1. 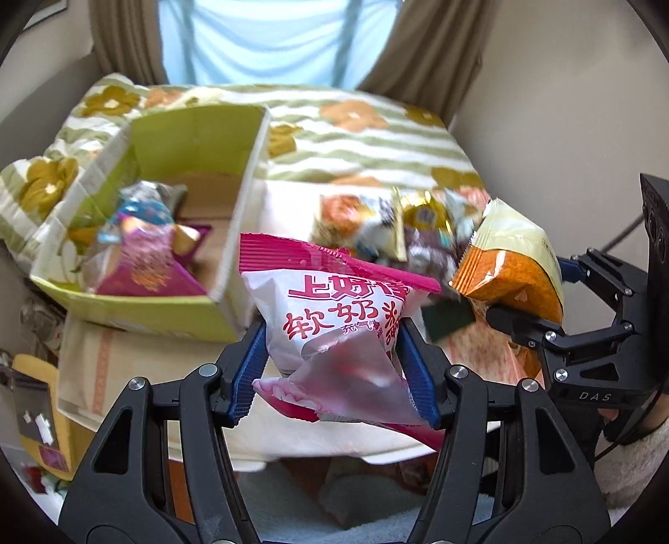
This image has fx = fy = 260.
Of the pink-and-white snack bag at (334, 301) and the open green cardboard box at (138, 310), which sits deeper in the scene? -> the open green cardboard box
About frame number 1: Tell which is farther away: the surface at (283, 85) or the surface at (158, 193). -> the surface at (283, 85)
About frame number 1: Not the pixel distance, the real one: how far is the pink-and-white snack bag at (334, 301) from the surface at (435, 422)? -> 5.8 centimetres
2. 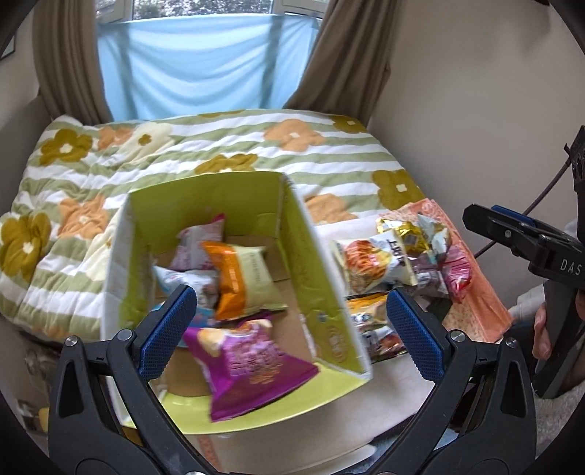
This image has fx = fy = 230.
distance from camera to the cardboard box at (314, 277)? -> 27.8 centimetres
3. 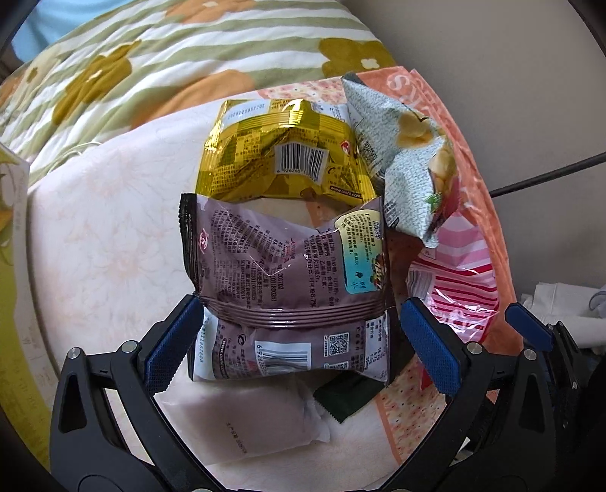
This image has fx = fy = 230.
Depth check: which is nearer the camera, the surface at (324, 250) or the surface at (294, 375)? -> the surface at (324, 250)
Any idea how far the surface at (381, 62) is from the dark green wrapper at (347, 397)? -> 72.9 centimetres
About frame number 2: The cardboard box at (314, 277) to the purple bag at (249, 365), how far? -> 13.5 centimetres
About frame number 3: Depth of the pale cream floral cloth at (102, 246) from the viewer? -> 12.4 centimetres
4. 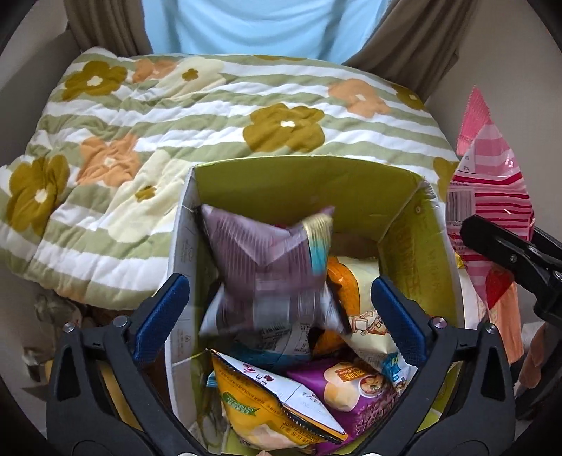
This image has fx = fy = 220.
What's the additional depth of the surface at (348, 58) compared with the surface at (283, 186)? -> 77.4 centimetres
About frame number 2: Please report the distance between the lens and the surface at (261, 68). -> 118.7 centimetres
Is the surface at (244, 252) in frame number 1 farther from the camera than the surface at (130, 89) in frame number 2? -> no
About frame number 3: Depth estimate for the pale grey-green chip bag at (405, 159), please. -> 12.6 centimetres
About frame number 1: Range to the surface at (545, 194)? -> 68.0 centimetres
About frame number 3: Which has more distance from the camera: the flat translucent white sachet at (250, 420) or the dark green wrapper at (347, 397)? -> the dark green wrapper
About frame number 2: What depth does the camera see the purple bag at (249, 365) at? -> 19.3 centimetres
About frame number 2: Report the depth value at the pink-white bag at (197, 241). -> 31.9 centimetres
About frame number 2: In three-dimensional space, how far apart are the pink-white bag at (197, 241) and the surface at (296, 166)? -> 65.7 centimetres
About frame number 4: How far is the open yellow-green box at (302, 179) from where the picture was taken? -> 21.2 centimetres
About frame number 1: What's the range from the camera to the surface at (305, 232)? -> 36.3 centimetres
